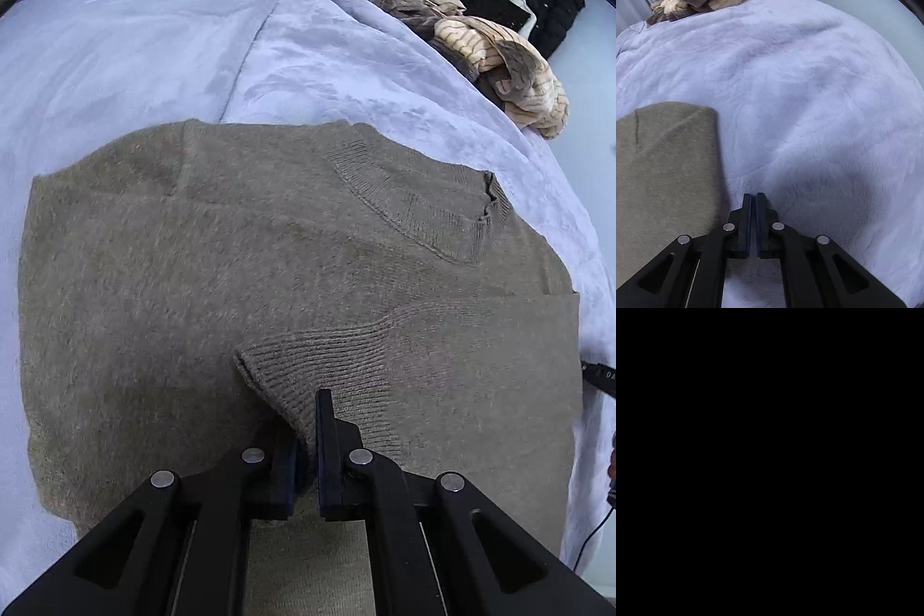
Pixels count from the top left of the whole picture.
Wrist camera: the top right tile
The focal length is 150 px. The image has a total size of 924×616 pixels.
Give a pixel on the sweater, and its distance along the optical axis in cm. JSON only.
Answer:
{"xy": [650, 171], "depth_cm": 10.0}

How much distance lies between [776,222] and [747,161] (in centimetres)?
4.9

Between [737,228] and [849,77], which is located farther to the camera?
[849,77]

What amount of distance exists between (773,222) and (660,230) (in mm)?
101

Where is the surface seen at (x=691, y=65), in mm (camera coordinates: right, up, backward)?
(-81, 97, -120)

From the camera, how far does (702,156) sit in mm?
102

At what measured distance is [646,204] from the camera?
9.4cm

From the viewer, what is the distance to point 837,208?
0.088 m

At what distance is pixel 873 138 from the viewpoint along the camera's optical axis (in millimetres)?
88

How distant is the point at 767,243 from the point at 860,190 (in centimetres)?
7.0

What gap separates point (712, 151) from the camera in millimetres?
105

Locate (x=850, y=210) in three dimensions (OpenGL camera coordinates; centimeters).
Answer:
(5.6, -3.7, -8.5)

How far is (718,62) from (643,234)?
187 millimetres

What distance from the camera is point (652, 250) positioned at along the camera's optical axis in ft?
0.271

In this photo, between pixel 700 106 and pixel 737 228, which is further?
pixel 700 106

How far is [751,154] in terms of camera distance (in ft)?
0.346

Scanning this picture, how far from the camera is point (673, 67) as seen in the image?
0.399 ft
